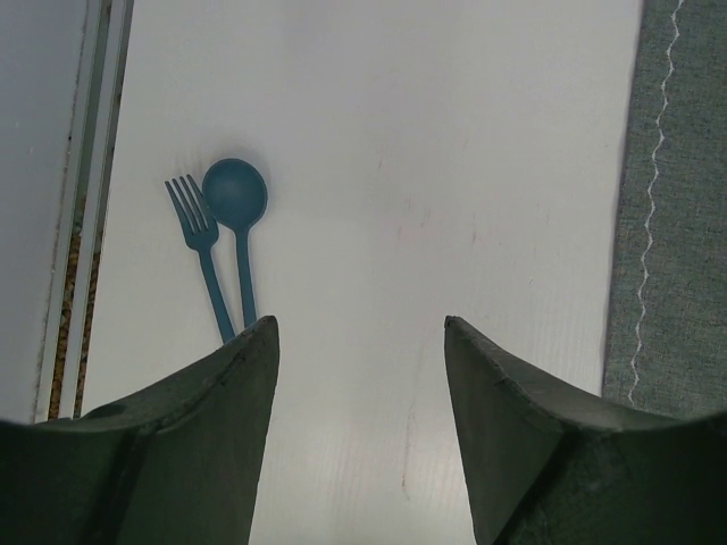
> How far does the camera sit from the point at column 217, row 403?
89 mm
> Compute the depth of the point at column 282, row 346 in camera coordinates.
298 mm
> depth from camera for the point at column 134, row 299
300 mm
> Distance of the point at column 489, row 85 from the lens?
293 mm
